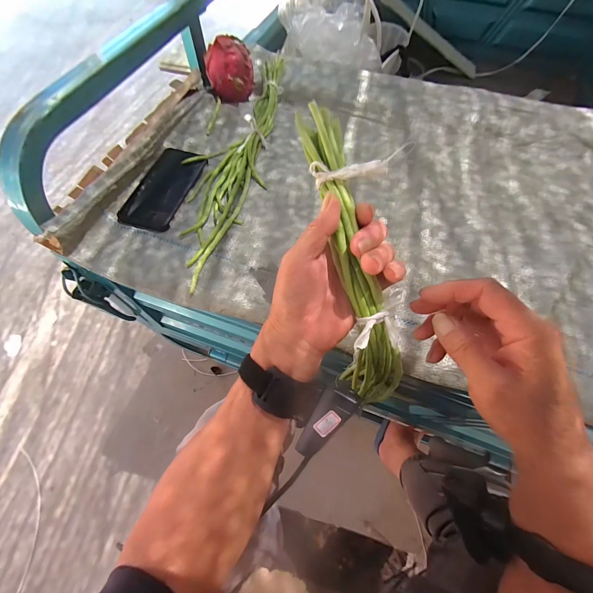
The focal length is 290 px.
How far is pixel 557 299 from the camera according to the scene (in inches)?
15.31

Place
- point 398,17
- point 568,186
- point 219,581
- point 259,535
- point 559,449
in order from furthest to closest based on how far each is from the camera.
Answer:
point 398,17 → point 568,186 → point 259,535 → point 219,581 → point 559,449

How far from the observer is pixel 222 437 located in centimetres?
25.5

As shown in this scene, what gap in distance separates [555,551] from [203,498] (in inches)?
10.19

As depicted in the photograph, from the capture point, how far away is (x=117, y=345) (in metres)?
1.276

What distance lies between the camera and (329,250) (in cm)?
27.4

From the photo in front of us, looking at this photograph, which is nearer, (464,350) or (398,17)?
(464,350)

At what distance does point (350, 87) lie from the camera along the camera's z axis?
619 mm

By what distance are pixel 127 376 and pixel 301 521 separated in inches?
36.08

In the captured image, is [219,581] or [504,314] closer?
[504,314]

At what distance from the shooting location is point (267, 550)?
318mm

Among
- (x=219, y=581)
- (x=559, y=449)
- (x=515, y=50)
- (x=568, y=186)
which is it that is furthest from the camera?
(x=515, y=50)

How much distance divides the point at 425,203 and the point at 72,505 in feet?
4.635

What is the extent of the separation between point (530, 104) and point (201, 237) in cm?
69.9

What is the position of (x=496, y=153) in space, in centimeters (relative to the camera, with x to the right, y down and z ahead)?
(38.0, -27.3, 55.5)

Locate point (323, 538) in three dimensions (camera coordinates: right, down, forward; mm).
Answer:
(59, 522, 630)

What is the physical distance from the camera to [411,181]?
51.4 cm

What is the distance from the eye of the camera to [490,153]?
1.820ft

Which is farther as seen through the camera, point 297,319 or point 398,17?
point 398,17

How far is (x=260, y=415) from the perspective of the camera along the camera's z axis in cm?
25.6

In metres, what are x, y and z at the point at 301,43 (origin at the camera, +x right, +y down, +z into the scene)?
(0.013, -0.682, 0.787)

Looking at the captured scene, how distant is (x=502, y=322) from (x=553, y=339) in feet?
0.100

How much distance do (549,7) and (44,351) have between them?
2388 mm
